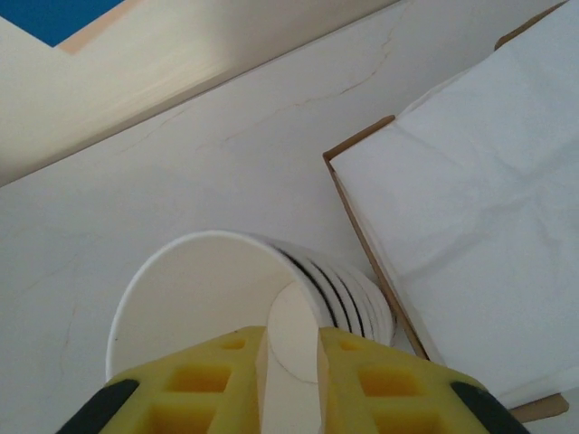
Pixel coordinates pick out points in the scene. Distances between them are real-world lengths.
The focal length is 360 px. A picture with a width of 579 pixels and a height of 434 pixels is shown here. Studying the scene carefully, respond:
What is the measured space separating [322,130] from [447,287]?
0.615 feet

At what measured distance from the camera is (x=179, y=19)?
0.340 m

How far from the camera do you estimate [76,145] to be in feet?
1.682

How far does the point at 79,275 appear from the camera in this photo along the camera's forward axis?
459 millimetres

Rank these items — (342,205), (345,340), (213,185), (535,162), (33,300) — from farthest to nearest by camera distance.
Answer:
(33,300) > (213,185) > (342,205) > (535,162) > (345,340)

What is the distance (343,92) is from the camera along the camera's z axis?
346mm

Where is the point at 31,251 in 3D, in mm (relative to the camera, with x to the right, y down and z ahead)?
(-373, 51, 512)

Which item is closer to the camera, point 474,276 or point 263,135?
point 474,276

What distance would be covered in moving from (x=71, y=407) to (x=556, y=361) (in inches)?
19.34

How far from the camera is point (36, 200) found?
0.530 meters

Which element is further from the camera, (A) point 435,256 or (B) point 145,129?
(B) point 145,129

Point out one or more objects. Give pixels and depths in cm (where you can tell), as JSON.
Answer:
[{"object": "brown cardboard box", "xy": [469, 217], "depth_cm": 23.7}, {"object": "top cup", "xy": [195, 294]}]

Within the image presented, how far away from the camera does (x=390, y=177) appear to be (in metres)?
0.261

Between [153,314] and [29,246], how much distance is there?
497 mm

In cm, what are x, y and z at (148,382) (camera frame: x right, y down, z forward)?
(-2.5, 3.0, 6.4)

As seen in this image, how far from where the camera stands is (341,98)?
34.6 centimetres

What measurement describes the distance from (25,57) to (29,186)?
0.258 metres

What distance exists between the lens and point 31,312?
0.487 metres
